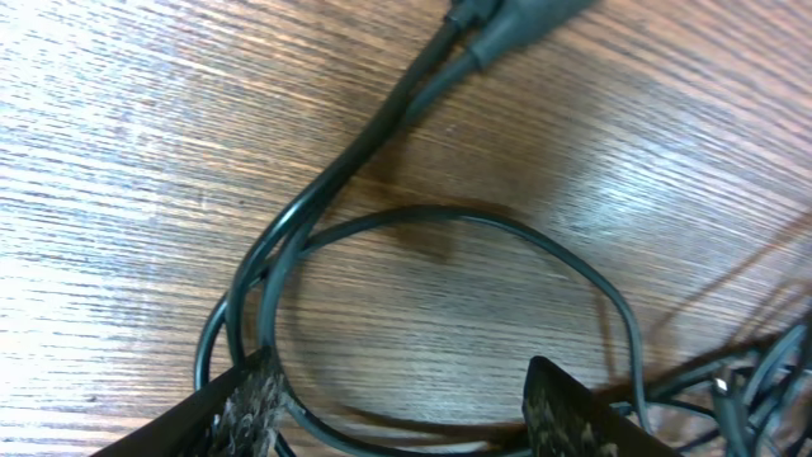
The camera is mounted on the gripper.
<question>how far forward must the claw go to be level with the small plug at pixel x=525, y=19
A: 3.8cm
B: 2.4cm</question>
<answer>A: 3.8cm</answer>
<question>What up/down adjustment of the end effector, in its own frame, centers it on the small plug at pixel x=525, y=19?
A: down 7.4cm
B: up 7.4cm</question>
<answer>B: up 7.4cm</answer>
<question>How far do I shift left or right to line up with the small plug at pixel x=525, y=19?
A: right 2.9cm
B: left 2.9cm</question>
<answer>A: right 2.9cm</answer>
